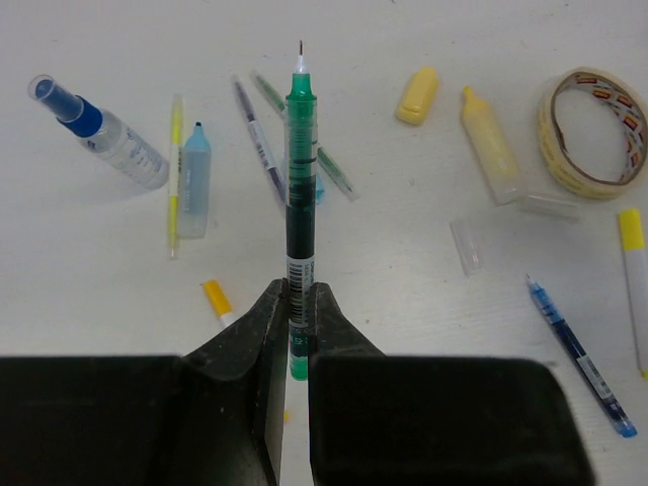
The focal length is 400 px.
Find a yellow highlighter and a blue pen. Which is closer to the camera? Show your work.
Yellow highlighter: at (415, 101), depth: about 32.1 cm
Blue pen: at (622, 424), depth: about 26.7 cm
Compare the depths: 26.7 < 32.1
Closer: blue pen
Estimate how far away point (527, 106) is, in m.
0.33
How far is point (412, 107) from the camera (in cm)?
32.1
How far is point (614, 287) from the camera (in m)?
0.29
